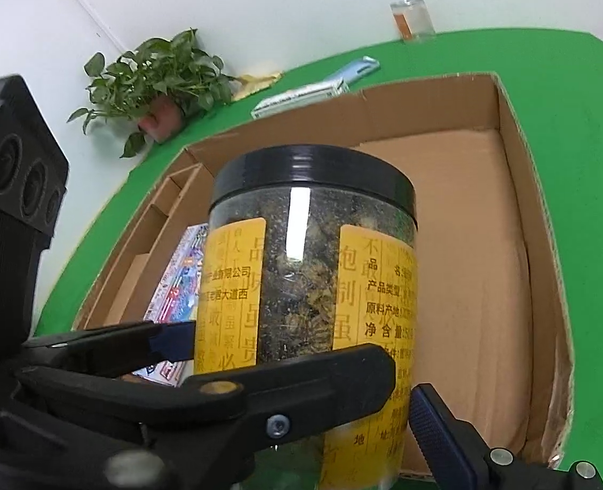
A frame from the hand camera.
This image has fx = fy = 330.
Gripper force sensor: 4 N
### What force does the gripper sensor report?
The gripper force sensor reports 4 N.

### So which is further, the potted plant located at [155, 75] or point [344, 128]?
the potted plant located at [155, 75]

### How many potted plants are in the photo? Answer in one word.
One

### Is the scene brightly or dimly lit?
Brightly lit

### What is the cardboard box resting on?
The cardboard box is resting on a green surface.

